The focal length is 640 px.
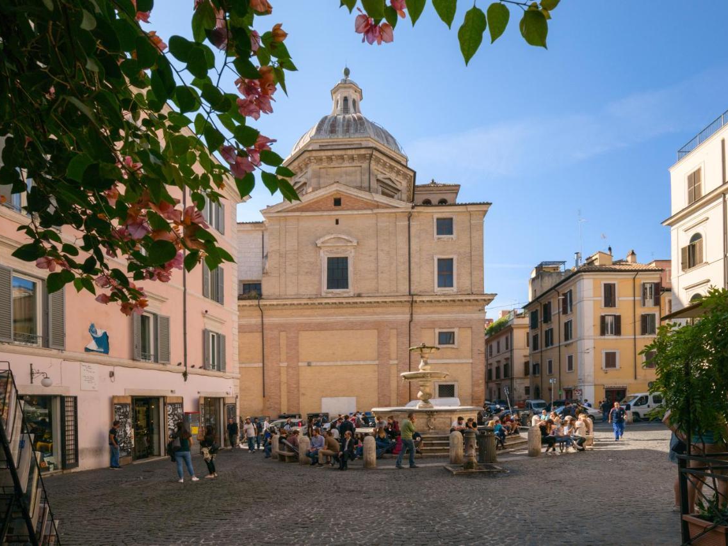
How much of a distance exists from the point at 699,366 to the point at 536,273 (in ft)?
195

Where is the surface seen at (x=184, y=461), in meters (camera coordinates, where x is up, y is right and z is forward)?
(-4.68, -4.46, 15.93)

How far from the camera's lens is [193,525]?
10.0 m

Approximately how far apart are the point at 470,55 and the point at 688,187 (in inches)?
1363

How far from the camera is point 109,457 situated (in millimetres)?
18761

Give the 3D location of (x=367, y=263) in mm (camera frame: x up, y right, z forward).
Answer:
(642, 253, 42875)

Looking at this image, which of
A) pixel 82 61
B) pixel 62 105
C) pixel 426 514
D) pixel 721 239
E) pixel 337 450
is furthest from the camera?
pixel 721 239

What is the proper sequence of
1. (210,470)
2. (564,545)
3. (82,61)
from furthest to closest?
(210,470) → (564,545) → (82,61)

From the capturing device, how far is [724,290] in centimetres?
651

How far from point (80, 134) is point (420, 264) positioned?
128 feet

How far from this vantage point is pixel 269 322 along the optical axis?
4276cm

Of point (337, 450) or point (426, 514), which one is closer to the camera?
point (426, 514)

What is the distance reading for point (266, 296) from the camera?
4301 centimetres

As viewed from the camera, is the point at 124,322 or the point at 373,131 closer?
the point at 124,322

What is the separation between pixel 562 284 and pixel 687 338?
161ft

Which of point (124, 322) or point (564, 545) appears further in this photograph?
point (124, 322)

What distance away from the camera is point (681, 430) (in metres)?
6.68

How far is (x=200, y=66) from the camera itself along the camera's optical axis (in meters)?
3.35

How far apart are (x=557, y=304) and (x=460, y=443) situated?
1581 inches

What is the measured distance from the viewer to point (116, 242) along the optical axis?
551 centimetres

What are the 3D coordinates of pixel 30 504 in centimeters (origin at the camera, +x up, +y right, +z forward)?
(-191, -275, 530)

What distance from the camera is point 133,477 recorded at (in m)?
16.2

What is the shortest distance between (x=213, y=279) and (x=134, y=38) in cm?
2469
